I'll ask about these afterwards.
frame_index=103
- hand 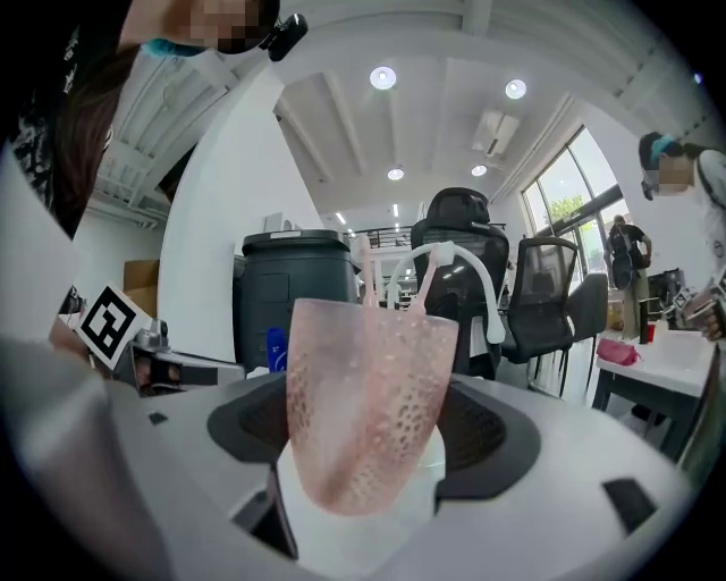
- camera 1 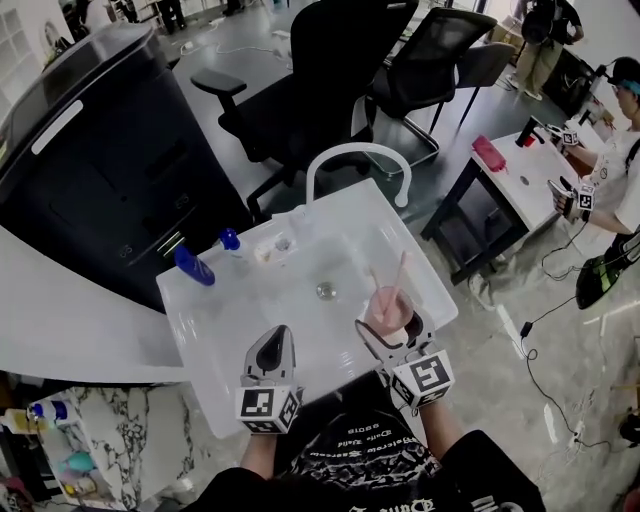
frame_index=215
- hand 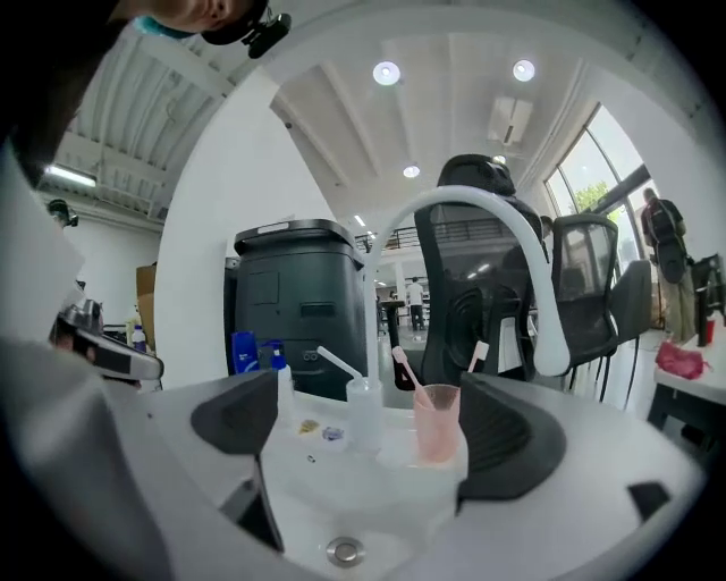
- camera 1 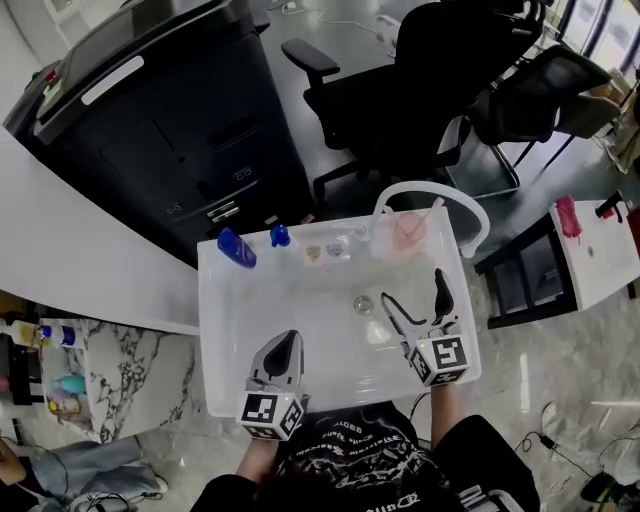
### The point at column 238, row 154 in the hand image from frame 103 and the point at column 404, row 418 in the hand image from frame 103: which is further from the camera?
The point at column 238, row 154 in the hand image from frame 103.

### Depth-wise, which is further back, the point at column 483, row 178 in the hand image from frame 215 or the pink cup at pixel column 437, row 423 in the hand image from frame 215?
The point at column 483, row 178 in the hand image from frame 215.

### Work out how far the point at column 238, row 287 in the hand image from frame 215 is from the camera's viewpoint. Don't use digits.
Sixty-four centimetres.

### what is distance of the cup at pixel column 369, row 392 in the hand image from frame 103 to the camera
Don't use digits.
Six centimetres.

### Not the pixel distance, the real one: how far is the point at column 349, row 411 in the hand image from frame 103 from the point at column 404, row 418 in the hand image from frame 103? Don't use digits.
Two centimetres.

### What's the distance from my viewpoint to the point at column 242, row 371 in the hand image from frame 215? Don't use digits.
Thirty-two centimetres.

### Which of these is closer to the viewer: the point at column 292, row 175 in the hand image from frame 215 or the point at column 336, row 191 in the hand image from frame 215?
The point at column 292, row 175 in the hand image from frame 215.

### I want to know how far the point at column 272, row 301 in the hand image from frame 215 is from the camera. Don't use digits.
Fifty-nine centimetres.

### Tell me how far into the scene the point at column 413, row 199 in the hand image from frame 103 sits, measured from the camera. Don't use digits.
Five hundred twenty-five centimetres.

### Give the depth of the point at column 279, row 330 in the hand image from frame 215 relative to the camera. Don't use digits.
Fifty-eight centimetres.

